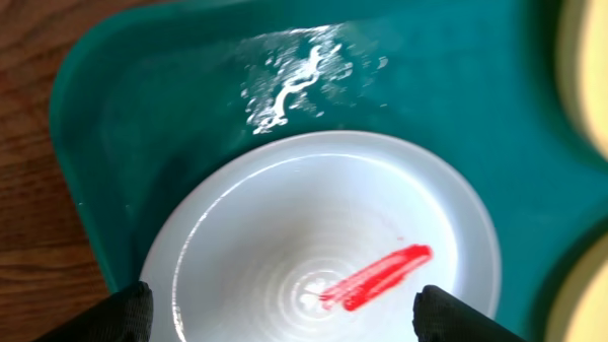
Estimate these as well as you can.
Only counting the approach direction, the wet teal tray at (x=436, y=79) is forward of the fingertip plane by 0.101m.
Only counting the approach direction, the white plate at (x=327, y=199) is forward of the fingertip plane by 0.076m.
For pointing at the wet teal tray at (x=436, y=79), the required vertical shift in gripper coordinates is up.
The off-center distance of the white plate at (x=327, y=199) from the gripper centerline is 0.022m right.
